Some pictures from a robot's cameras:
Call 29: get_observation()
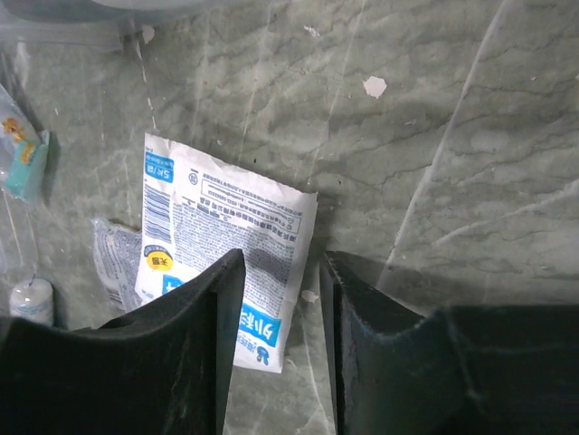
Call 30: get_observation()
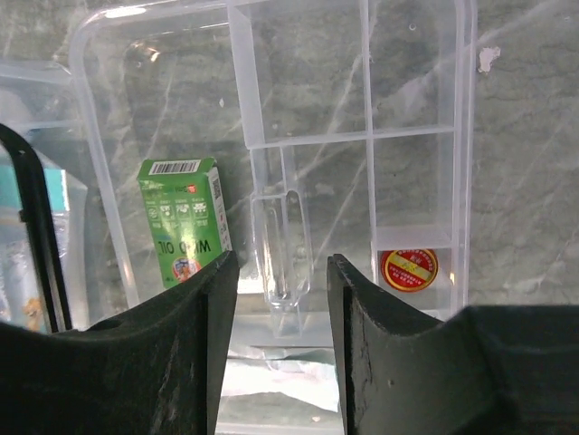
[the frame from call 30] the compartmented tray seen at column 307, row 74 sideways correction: right 0.8 cm
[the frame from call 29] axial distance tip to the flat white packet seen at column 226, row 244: 0.7 cm
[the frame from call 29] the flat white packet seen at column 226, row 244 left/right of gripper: left
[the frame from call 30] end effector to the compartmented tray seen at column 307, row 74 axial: 6.5 cm
